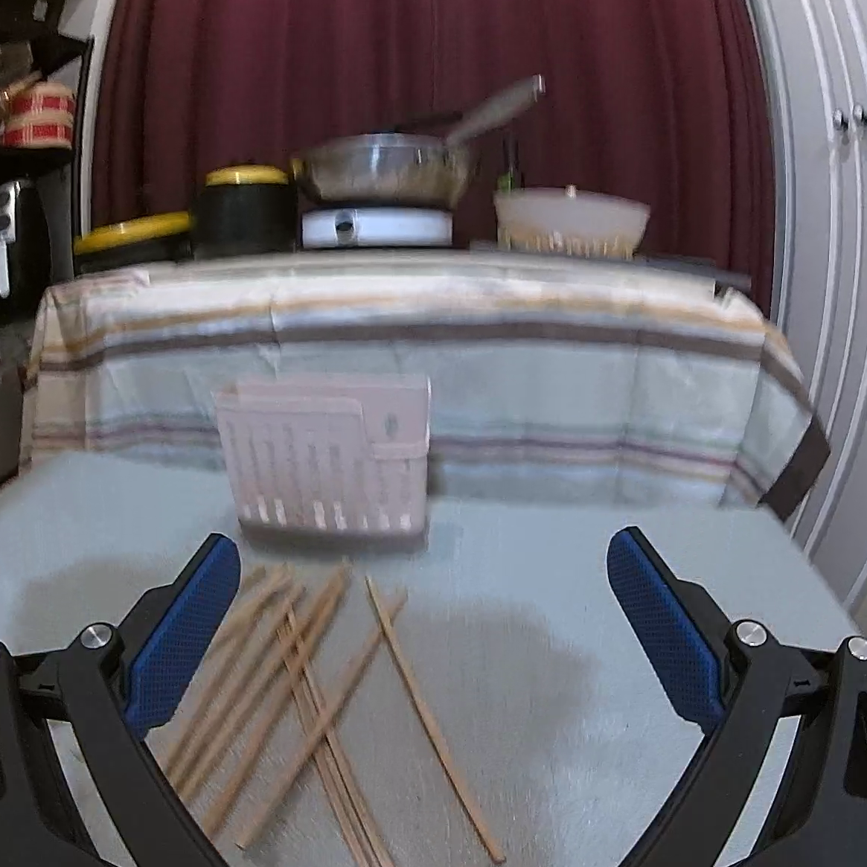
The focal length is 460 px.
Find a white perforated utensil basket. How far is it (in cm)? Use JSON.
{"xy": [329, 455], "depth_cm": 37.0}
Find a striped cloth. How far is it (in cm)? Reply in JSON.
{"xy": [581, 381], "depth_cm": 52.1}
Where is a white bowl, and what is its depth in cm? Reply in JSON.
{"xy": [536, 219], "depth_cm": 56.1}
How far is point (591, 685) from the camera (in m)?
0.257
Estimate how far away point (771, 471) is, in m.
0.476
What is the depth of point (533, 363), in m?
0.524
